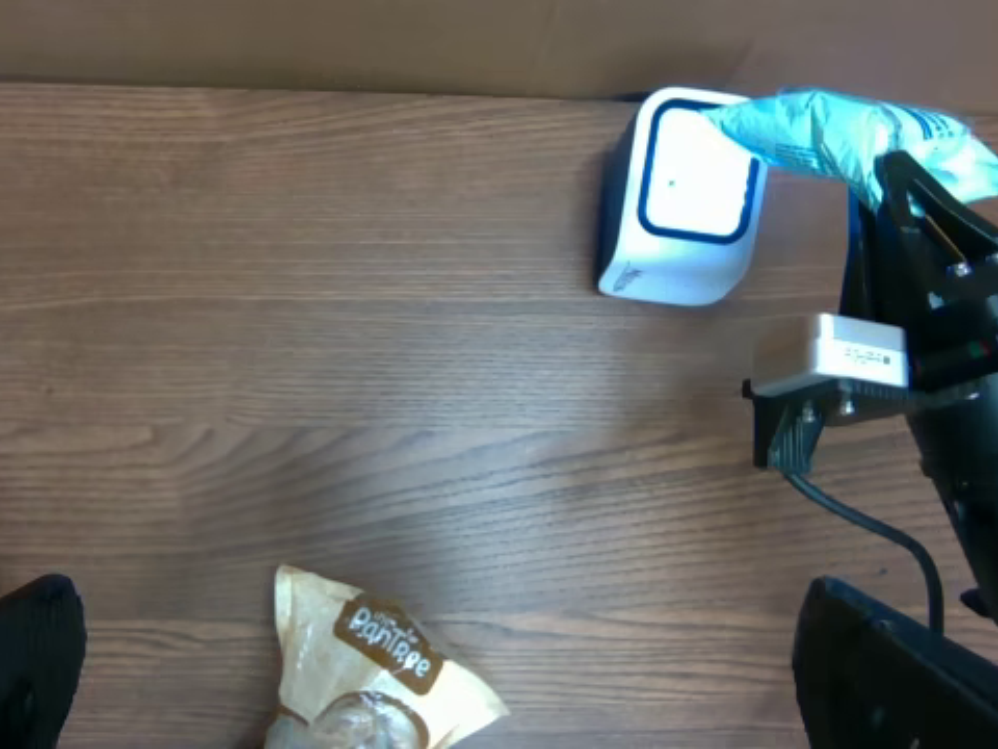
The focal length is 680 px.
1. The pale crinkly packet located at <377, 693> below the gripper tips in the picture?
yes
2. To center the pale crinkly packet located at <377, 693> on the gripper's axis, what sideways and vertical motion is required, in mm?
30 mm left; 255 mm down
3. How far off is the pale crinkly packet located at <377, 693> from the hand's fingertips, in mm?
321 mm
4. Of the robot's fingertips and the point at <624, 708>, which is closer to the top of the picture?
the robot's fingertips
